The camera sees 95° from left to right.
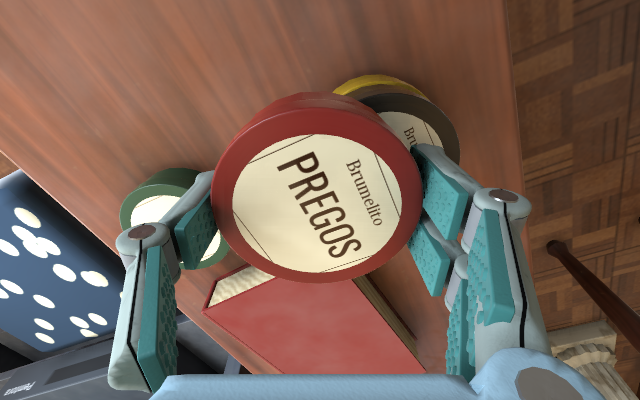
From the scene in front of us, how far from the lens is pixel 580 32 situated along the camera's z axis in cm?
58.5

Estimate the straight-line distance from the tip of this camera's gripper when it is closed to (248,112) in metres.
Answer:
0.107

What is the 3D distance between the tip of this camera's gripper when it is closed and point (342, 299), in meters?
0.150

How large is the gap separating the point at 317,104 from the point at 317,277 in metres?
0.078

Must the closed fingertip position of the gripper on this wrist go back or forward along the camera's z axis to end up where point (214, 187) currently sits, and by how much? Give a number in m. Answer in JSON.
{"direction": "back", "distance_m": 0.021}

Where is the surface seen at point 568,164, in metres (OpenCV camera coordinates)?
(0.625, -0.089, 0.743)

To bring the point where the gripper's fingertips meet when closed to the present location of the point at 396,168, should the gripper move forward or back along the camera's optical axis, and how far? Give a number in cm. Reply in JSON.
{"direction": "back", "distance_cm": 2.5}

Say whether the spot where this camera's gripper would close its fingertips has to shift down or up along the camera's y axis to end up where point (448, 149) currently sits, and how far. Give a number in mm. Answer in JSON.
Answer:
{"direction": "up", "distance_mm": 27}

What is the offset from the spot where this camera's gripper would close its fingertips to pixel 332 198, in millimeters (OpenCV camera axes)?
(6, -1, -18)

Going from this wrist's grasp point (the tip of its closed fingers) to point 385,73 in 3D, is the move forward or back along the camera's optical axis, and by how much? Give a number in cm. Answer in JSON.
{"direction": "forward", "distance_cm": 6.0}

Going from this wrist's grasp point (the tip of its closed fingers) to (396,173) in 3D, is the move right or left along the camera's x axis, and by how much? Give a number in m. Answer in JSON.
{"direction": "right", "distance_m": 0.029}

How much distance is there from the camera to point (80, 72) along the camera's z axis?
191mm

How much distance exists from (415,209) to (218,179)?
0.076 m

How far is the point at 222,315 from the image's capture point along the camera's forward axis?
0.266 m

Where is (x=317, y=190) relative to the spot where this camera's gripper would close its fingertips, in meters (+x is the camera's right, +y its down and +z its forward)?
(0.000, -0.004, -0.020)

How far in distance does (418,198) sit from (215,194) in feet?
0.253

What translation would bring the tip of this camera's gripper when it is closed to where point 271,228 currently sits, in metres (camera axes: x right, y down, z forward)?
(-0.019, 0.011, -0.010)

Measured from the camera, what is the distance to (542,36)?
0.589 meters

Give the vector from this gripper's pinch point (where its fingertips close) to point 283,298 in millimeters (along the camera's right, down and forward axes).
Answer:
(-30, 84, 122)

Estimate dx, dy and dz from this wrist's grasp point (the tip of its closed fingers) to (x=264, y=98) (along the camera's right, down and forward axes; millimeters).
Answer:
(-36, -69, 69)
